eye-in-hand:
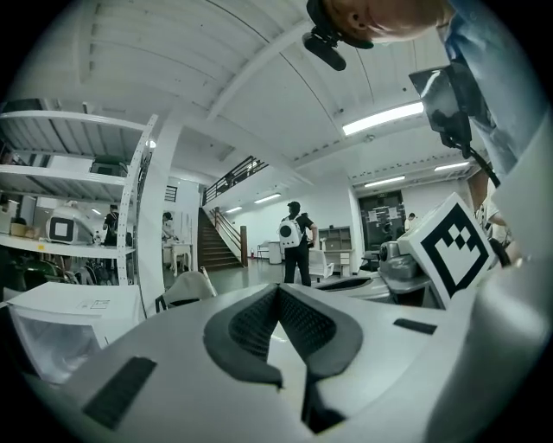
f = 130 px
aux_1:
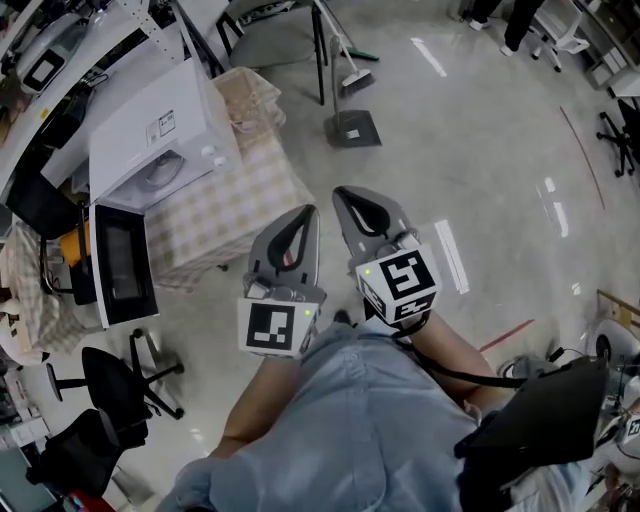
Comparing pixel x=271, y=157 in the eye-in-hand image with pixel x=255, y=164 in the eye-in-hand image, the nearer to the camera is pixel x=271, y=157 in the eye-in-hand image.
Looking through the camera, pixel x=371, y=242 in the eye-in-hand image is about 4.64 metres away.
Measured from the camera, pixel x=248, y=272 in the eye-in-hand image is 3.16 metres away.
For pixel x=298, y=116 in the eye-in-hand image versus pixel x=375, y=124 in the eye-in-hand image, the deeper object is pixel x=298, y=116 in the eye-in-hand image.
